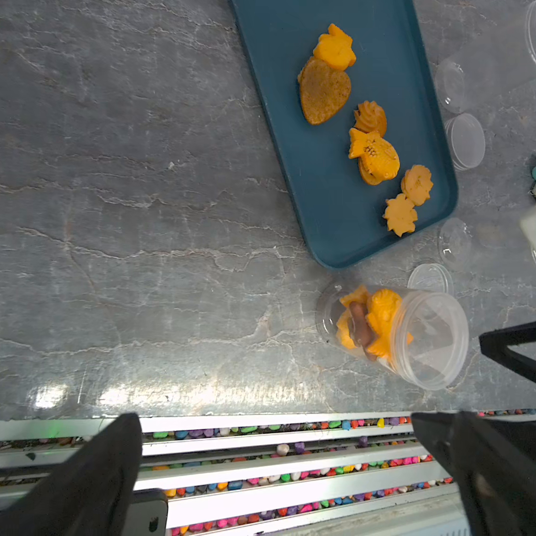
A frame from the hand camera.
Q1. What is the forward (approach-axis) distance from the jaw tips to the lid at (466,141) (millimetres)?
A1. Approx. 347 mm.

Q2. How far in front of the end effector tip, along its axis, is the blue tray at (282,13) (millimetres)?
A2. 295 mm more.

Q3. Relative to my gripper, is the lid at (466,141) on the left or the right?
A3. Hmm, right.

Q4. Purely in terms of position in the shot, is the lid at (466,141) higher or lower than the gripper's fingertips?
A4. In the shot, the lid at (466,141) appears higher than the gripper's fingertips.

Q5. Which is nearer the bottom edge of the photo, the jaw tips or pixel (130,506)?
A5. Pixel (130,506) is closer to the bottom edge than the jaw tips.

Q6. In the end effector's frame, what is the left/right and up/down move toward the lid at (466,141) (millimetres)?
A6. Move 226 mm right and 32 mm up.

